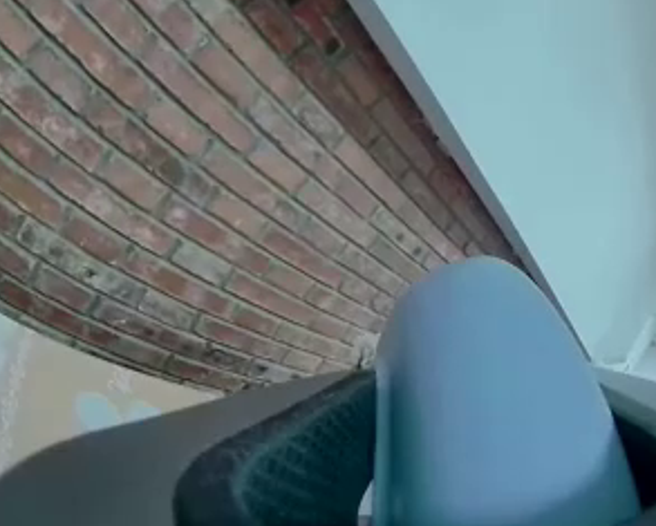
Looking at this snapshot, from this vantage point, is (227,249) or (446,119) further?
(227,249)

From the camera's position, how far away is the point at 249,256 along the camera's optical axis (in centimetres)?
77.9

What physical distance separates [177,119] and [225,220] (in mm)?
212

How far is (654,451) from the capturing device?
53 millimetres

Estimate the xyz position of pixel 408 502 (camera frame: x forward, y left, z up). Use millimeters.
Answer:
(82, -16, -64)

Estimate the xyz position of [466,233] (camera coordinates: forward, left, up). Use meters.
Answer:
(1.049, -0.448, 0.090)

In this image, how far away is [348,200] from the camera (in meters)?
0.808

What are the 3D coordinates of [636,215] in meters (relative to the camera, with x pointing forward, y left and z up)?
(1.367, -1.723, 0.223)

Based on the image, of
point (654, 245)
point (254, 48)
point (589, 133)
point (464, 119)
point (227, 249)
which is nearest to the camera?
point (254, 48)

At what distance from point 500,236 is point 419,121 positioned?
2.024ft

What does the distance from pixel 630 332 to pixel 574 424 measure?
3583 mm

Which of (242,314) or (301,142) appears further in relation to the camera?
(242,314)

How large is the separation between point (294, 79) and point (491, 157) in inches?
18.99

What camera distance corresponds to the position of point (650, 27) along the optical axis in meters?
0.705

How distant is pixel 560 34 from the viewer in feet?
1.965

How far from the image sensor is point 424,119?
0.773m

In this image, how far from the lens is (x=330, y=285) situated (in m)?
0.908

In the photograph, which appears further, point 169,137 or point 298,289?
point 298,289

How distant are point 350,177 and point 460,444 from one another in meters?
0.740

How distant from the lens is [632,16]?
64.7cm

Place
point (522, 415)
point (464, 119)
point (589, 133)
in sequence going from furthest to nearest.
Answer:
point (589, 133) > point (464, 119) > point (522, 415)

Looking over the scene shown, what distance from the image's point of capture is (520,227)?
0.900 meters

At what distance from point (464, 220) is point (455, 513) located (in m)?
1.041
